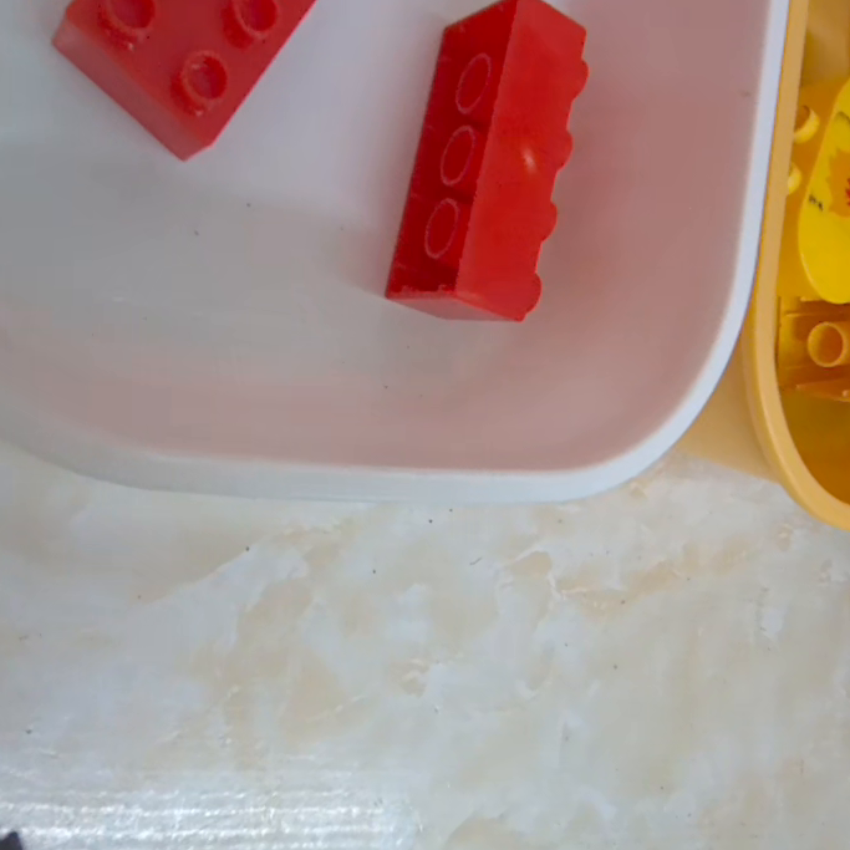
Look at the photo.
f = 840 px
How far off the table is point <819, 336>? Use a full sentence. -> Relative to the table, the height of point <819, 336> is 17 mm.
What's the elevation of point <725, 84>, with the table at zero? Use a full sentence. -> Measured up from the table, point <725, 84> is at 58 mm.
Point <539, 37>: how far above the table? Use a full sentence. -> Relative to the table, the height of point <539, 37> is 34 mm.
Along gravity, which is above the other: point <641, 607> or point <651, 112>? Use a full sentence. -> Of point <641, 607> and point <651, 112>, point <651, 112> is higher.
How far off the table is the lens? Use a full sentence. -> The lens's height over the table is 183 mm.
